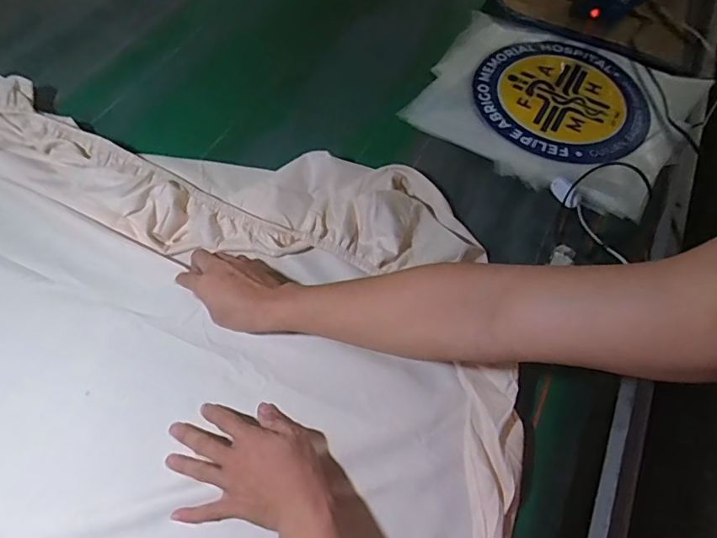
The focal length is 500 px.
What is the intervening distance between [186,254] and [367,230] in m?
0.23

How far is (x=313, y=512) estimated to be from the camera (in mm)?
443

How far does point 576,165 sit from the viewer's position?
0.75m

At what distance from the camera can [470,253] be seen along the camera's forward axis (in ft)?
2.11

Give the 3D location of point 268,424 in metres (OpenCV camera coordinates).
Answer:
(-0.093, 0.162, 0.524)

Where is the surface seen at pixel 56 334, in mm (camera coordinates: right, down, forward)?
(-351, 77, 608)

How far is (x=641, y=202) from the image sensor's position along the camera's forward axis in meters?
0.72

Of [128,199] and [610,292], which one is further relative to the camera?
[128,199]

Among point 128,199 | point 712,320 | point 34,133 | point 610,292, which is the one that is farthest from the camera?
point 34,133

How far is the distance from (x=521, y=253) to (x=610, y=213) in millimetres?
179

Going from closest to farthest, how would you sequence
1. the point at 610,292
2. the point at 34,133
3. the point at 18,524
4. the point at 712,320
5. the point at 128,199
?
the point at 712,320, the point at 610,292, the point at 18,524, the point at 128,199, the point at 34,133

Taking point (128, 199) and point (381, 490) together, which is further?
point (128, 199)

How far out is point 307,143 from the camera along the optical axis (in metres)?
0.75

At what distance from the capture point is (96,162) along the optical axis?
0.68 meters

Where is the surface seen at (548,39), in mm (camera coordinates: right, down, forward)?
(357, -433, 929)

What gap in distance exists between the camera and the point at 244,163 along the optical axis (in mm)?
734

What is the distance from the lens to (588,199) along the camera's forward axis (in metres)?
0.73

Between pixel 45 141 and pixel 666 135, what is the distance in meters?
0.94

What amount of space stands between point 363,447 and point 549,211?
0.43m

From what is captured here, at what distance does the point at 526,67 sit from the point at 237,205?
56.1cm

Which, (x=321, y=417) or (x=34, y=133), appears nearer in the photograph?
(x=321, y=417)

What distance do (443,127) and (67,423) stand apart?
0.64 m

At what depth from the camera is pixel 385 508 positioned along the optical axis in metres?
0.50
